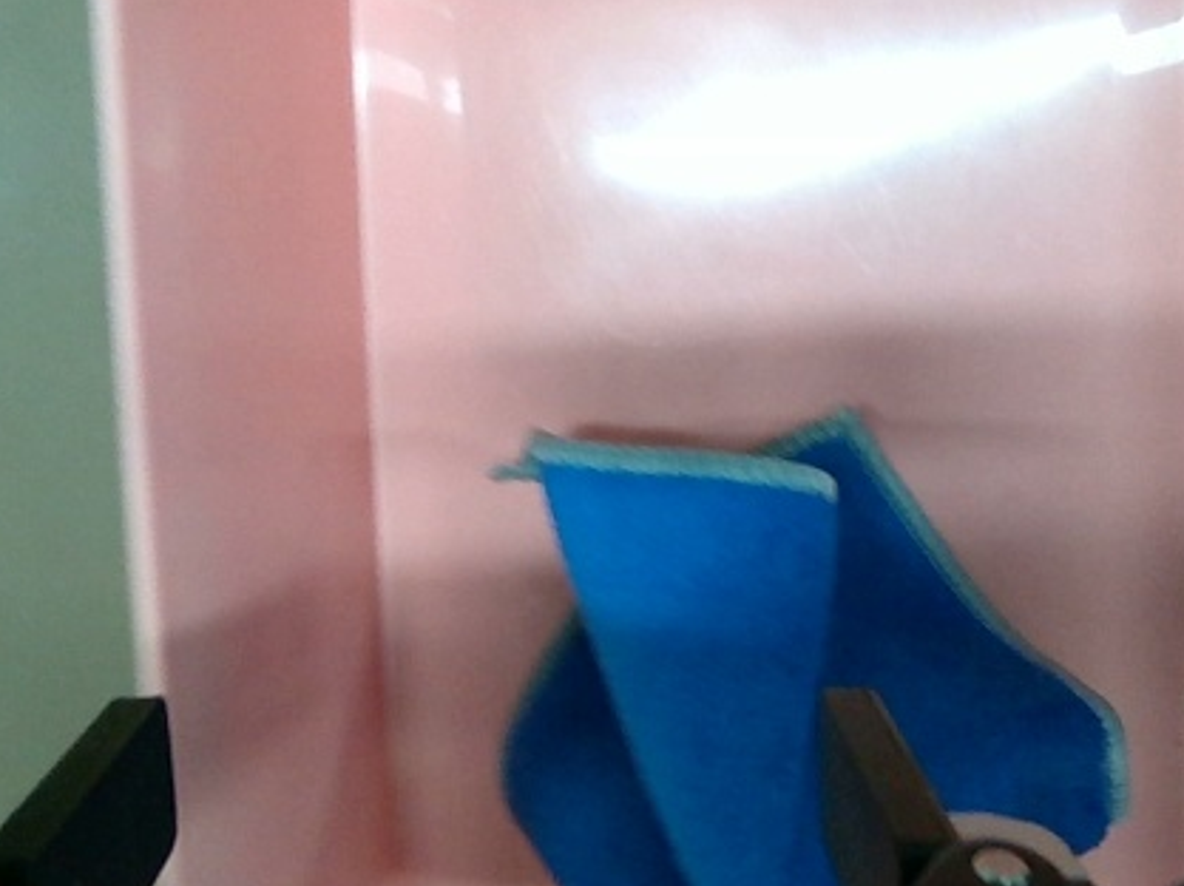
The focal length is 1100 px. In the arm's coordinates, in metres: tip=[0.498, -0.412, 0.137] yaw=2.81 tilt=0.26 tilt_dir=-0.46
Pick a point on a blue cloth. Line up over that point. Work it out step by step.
Blue cloth: pixel (745, 583)
Going straight down, the gripper lands at: (602, 559)
Gap right in the picture ≈ 0.030 m
Gap up in the picture ≈ -0.004 m
Picture right, in the arm's axes = (cos(yaw), sin(yaw)) = (cos(2.81), sin(2.81)) = (-0.946, 0.326)
Picture up, in the arm's axes = (-sin(yaw), cos(yaw)) = (-0.326, -0.946)
Move = gap right × picture right + gap up × picture up = 0.030 × (-0.946, 0.326) + (-0.004) × (-0.326, -0.946) = (-0.027, 0.014) m
New position = tip + move = (0.498, -0.412) + (-0.027, 0.014) = (0.471, -0.398) m
Distance to move = √((-0.027)² + 0.014²) = 0.030 m
Lined up before the move (within 0.02 m)? 0.030 ≥ 0.02, so no
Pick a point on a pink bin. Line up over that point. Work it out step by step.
Pink bin: pixel (941, 38)
Going straight down, the gripper lands at: (602, 559)
Gap right in the picture ≈ 0.072 m
Gap up in the picture ≈ 0.116 m
Picture right, in the arm's axes = (cos(yaw), sin(yaw)) = (cos(2.81), sin(2.81)) = (-0.946, 0.326)
Picture up, in the arm's axes = (-sin(yaw), cos(yaw)) = (-0.326, -0.946)
Move = gap right × picture right + gap up × picture up = 0.072 × (-0.946, 0.326) + 0.116 × (-0.326, -0.946) = (-0.106, -0.086) m
New position = tip + move = (0.498, -0.412) + (-0.106, -0.086) = (0.392, -0.498) m
Distance to move = √((-0.106)² + (-0.086)²) = 0.136 m
Lined up before the move (within 0.02 m)? 0.136 ≥ 0.02, so no
